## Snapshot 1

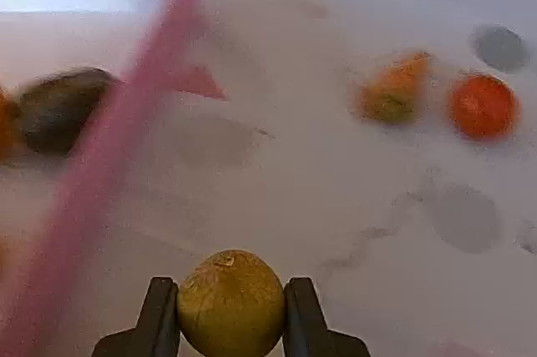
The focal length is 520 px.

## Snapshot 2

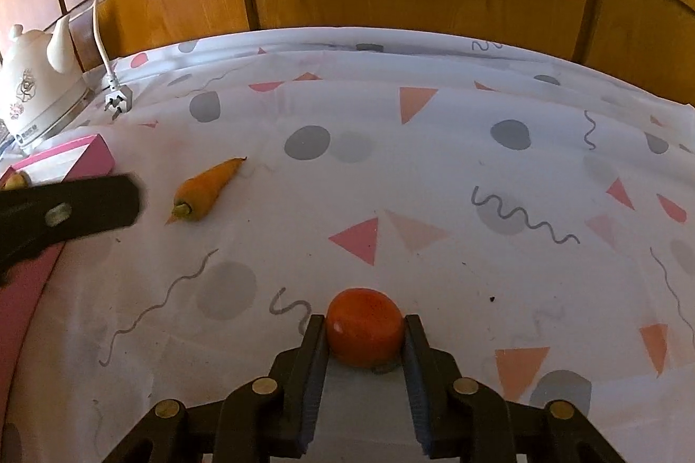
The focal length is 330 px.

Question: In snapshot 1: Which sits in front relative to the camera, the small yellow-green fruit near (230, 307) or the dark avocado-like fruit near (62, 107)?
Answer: small yellow-green fruit

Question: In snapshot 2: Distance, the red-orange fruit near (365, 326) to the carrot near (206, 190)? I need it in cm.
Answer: 12.1

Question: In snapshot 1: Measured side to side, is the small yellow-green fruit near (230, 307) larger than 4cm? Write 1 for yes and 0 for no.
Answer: 0

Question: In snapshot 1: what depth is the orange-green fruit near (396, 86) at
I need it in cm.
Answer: 20.5

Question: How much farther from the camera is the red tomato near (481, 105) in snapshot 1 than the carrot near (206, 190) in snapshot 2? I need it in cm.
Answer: 2.8

